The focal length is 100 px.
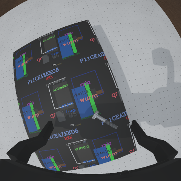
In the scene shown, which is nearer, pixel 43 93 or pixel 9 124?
pixel 43 93

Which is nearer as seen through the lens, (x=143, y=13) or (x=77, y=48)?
(x=77, y=48)

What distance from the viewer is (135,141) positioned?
0.406ft

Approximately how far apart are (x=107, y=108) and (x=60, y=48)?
9.3 centimetres

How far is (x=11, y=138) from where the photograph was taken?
0.423 ft

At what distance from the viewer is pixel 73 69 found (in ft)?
0.36

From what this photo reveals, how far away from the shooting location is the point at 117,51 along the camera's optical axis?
0.456ft

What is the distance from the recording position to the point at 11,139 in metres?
0.13

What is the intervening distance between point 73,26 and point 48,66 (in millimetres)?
67

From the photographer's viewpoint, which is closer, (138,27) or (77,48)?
(77,48)

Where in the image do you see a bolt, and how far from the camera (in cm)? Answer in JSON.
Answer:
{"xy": [103, 119], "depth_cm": 9.8}

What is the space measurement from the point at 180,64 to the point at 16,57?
0.952ft

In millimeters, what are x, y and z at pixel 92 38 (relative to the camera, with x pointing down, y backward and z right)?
(-67, -115, 2)

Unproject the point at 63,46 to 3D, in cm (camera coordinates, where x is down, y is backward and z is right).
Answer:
(-5.5, -11.5, -3.5)

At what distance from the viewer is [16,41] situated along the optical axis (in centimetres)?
15.0

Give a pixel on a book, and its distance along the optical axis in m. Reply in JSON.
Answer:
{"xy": [70, 98], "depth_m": 0.108}

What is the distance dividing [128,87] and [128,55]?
0.05 m

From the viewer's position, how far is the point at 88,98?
107 millimetres

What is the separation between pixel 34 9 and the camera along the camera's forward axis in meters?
0.16
